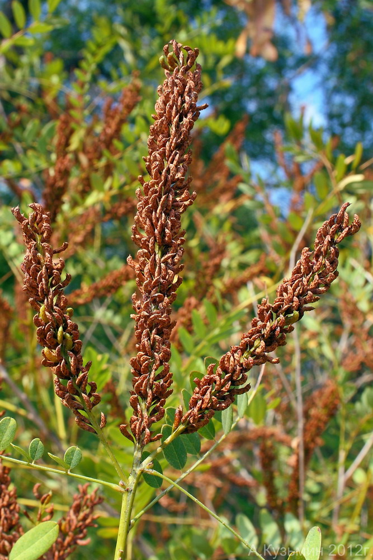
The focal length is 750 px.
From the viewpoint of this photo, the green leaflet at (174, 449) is 11 inches away.
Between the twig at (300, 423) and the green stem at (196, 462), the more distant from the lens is the twig.
